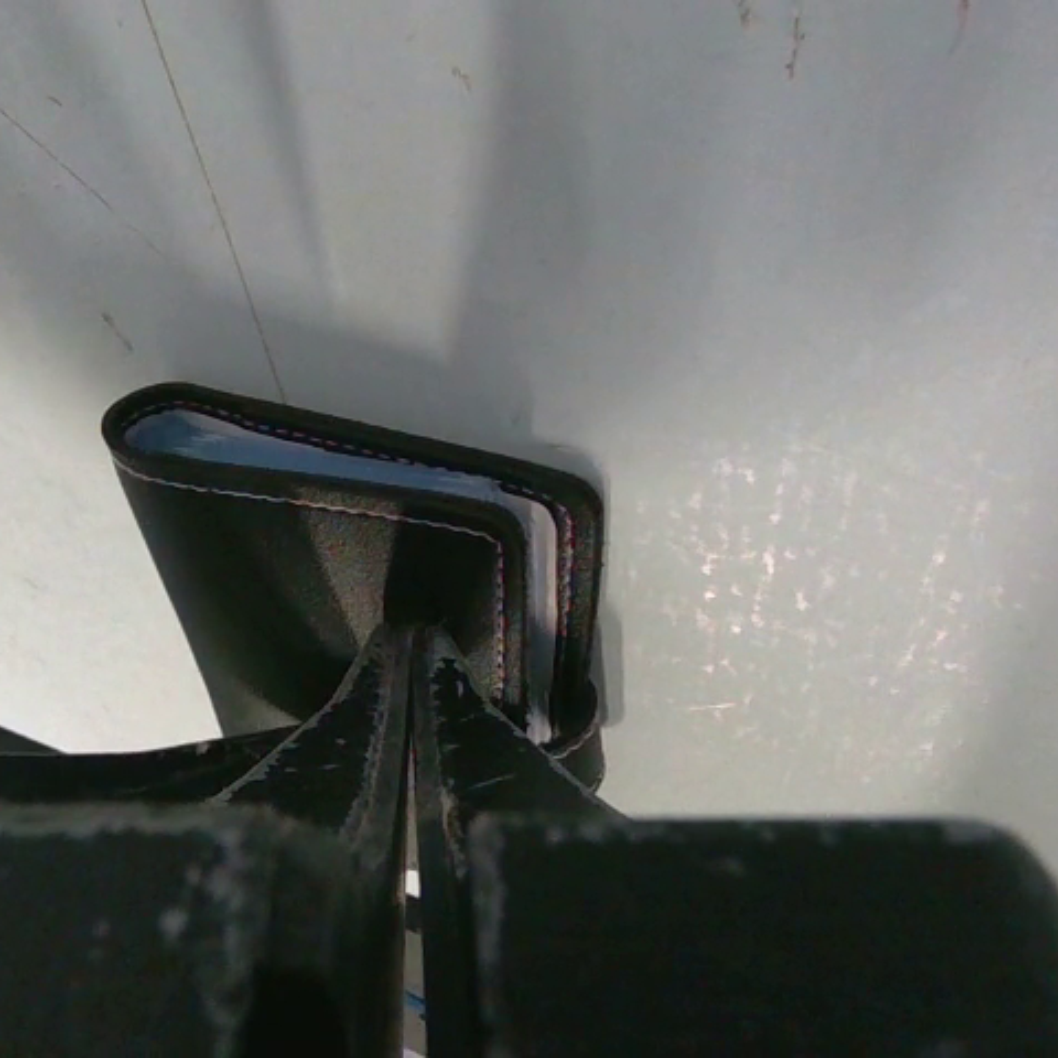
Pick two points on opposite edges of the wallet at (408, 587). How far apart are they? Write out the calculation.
Physical size: about 7.5 cm
Edges: (150, 552), (596, 613)
Size in pixels = sqrt((596 - 150)^2 + (613 - 552)^2) = 450 px
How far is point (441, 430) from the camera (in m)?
0.136
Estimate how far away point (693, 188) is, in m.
0.096
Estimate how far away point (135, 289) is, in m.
0.145
